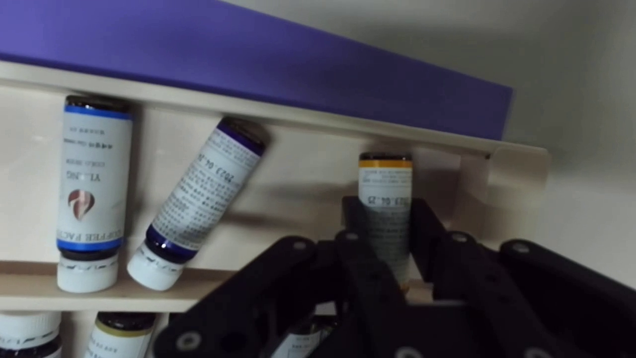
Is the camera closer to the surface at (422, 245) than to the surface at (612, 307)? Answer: no
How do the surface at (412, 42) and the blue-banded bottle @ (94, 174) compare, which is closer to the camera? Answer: the blue-banded bottle @ (94, 174)
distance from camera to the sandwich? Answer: There isn't a sandwich in this view.
